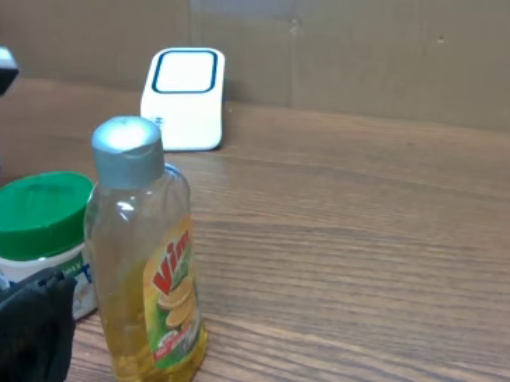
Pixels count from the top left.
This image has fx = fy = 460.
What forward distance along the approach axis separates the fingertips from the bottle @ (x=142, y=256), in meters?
0.101m
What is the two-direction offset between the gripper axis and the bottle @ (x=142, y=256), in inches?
left by 3.3in; down by 3.0in
